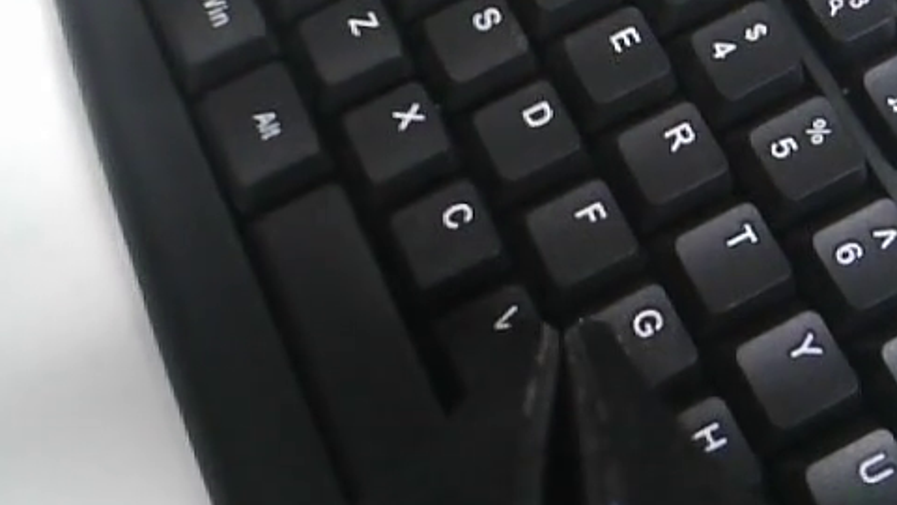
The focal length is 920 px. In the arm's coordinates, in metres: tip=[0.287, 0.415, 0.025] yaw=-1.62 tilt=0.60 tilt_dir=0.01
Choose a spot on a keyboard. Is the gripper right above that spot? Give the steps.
Keyboard: pixel (460, 57)
Where the gripper would land: (560, 435)
Error right in the picture ≈ -0.017 m
Error up in the picture ≈ 0.060 m
Picture right, in the arm's axes = (cos(yaw), sin(yaw)) = (cos(-1.62), sin(-1.62)) = (-0.049, -0.999)
Picture up, in the arm's axes = (-sin(yaw), cos(yaw)) = (0.999, -0.049)
Move = error right * picture right + error up * picture up = -0.017 * (-0.049, -0.999) + 0.060 * (0.999, -0.049) = (0.061, 0.014) m
Target = tip + move = (0.287, 0.415) + (0.061, 0.014) = (0.348, 0.429) m
Distance to move = sqrt(0.061^2 + 0.014^2) = 0.063 m
Lined up (within 0.02 m)? 0.063 >= 0.02, so no
